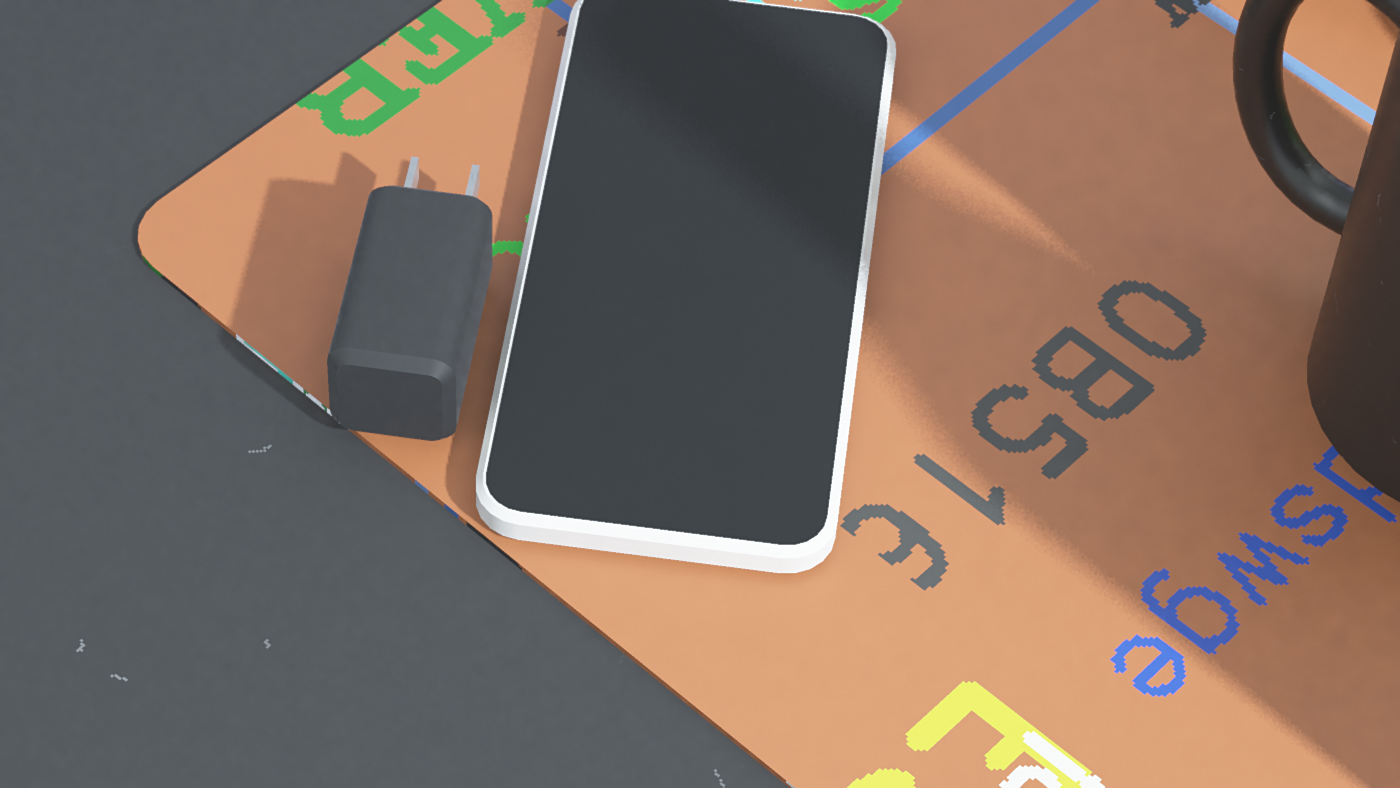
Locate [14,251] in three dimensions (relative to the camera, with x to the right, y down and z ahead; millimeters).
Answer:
(-142, -30, 755)

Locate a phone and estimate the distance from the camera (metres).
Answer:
(692, 285), 0.744 metres

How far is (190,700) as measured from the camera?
68.9 centimetres

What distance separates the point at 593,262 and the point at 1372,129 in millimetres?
161

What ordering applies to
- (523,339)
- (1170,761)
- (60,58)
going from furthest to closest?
(60,58)
(523,339)
(1170,761)

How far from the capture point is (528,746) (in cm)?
68.6

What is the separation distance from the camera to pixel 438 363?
707 mm

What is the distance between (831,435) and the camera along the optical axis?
722 mm

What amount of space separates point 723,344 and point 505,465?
5.4 centimetres

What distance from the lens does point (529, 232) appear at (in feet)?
2.47

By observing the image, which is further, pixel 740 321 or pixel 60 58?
pixel 60 58

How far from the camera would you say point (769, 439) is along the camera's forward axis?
0.72 meters

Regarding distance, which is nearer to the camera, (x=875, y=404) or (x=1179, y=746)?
(x=1179, y=746)

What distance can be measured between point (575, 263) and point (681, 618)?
0.09 m

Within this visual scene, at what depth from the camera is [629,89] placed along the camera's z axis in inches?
30.59

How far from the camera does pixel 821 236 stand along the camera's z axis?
0.75 meters

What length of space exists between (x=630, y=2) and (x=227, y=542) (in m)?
0.16

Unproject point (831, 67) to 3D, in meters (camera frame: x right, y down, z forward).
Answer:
(0.028, -0.070, 0.784)
